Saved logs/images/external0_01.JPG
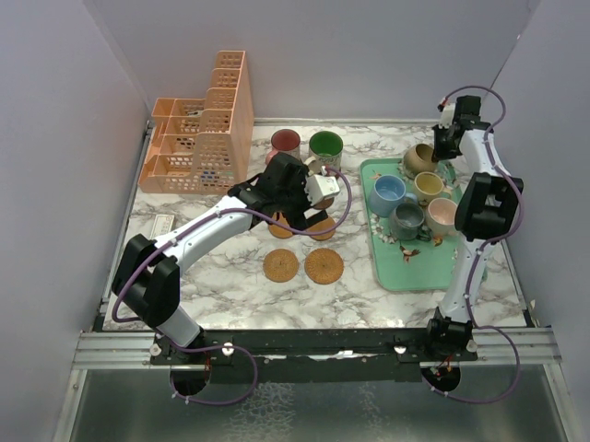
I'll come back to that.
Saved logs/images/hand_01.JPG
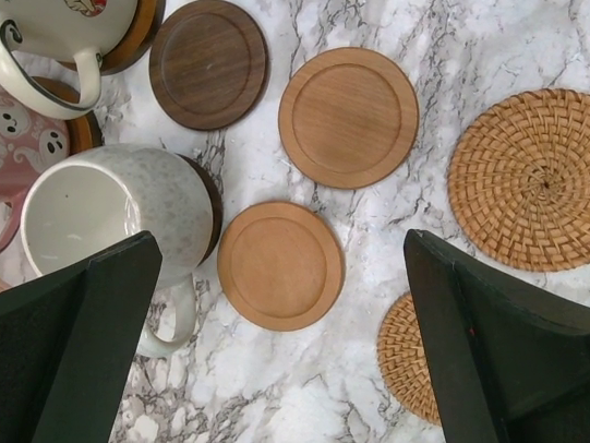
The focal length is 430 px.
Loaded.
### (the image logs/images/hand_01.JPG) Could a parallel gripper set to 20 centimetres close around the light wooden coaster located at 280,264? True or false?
true

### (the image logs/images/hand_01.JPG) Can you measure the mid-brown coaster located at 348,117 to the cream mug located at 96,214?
17.9 centimetres

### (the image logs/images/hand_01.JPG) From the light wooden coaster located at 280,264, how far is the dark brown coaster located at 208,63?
14.6 centimetres

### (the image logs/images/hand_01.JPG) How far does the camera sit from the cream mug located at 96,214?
28.4 centimetres

